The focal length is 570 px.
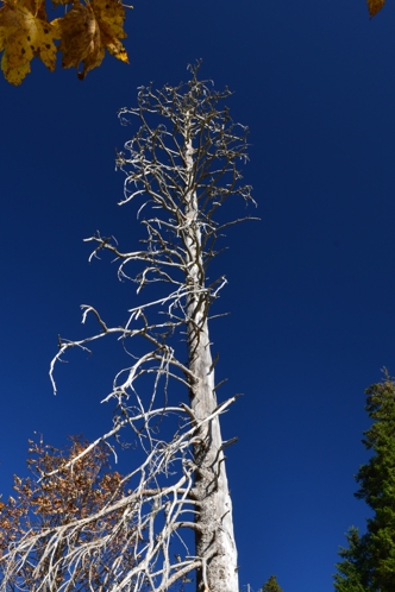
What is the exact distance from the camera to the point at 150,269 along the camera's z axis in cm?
577

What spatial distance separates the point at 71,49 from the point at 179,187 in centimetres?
505

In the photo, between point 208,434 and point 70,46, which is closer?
point 70,46

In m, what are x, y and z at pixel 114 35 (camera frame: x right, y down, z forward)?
(-0.24, -0.70, 1.71)

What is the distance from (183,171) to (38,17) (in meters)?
5.04

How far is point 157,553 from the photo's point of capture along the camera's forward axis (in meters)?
3.60

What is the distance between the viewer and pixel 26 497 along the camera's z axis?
20.2 ft

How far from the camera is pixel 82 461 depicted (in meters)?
6.73

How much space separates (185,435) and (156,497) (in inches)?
23.3

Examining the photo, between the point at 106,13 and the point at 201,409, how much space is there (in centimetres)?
353

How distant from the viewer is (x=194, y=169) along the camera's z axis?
22.3 feet

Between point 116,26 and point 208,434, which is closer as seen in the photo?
point 116,26

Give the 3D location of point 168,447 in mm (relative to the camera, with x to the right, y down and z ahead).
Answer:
(-217, 1133, 4040)

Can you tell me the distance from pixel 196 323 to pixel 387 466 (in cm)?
1703

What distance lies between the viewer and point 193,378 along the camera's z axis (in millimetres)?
5032

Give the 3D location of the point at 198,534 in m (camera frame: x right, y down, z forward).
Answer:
(0.01, 1.80, 4.02)

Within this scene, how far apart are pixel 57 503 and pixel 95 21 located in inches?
222

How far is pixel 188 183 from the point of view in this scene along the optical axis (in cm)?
659

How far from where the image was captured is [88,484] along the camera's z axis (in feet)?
21.2

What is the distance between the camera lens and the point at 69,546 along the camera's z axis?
3762 mm
